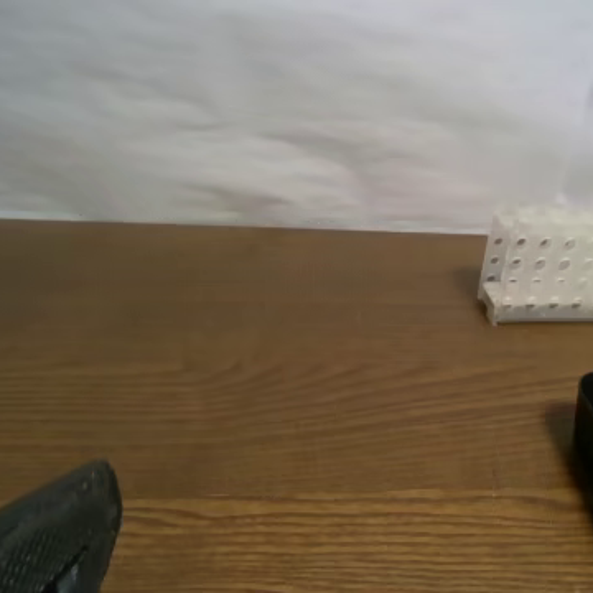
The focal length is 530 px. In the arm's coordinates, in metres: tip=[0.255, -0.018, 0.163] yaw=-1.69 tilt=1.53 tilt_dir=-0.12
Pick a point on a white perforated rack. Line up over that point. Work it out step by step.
White perforated rack: pixel (578, 264)
Going straight down, the gripper lands: below the image
Gap right in the image: about 0.173 m
Gap up in the image: about 0.355 m
Image right, in the arm's axes = (cos(yaw), sin(yaw)) = (cos(-1.69), sin(-1.69)) = (-0.119, -0.993)
Image up, in the arm's axes = (-sin(yaw), cos(yaw)) = (0.993, -0.119)
Move = gap right * image right + gap up * image up = 0.173 * (-0.119, -0.993) + 0.355 * (0.993, -0.119) = (0.332, -0.214) m
New position = tip + move = (0.255, -0.018) + (0.332, -0.214) = (0.587, -0.232) m
Distance to move = sqrt(0.332^2 + (-0.214)^2) = 0.395 m
Lined up already (within 0.02 m)? 0.395 >= 0.02, so no
